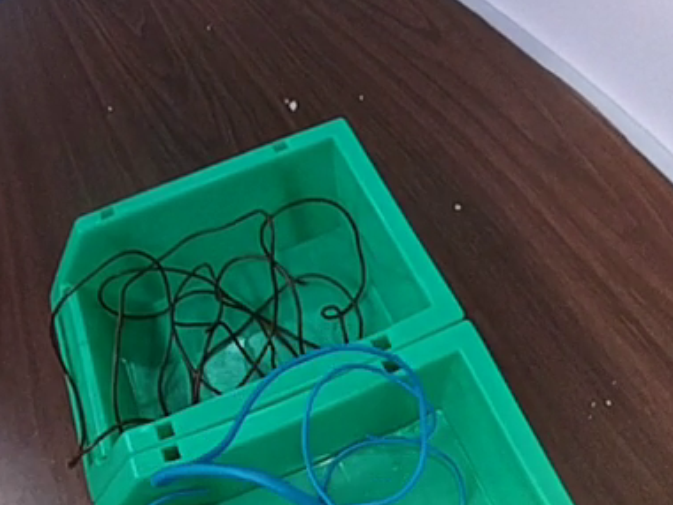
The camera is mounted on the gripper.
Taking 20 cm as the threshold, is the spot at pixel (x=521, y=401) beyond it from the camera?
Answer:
Yes
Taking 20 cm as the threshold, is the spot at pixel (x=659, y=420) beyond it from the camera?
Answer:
Yes
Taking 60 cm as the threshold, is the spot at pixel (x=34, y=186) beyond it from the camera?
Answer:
No
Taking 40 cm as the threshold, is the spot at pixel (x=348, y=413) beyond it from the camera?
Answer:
No
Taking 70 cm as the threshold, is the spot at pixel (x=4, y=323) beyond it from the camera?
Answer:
No
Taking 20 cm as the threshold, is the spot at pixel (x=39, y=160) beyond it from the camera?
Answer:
Yes
